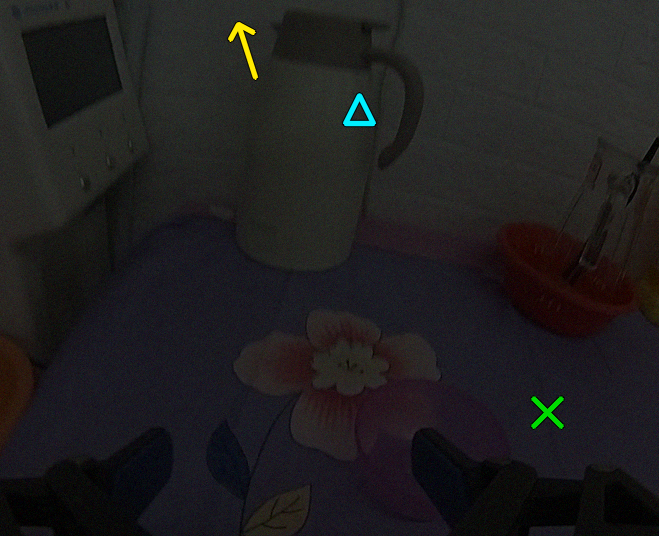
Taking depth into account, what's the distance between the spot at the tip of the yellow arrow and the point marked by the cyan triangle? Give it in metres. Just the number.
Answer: 0.201
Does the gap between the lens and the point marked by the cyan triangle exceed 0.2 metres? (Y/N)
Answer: Y.
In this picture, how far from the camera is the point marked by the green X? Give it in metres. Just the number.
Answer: 0.371
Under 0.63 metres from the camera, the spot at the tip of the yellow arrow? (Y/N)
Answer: Y.
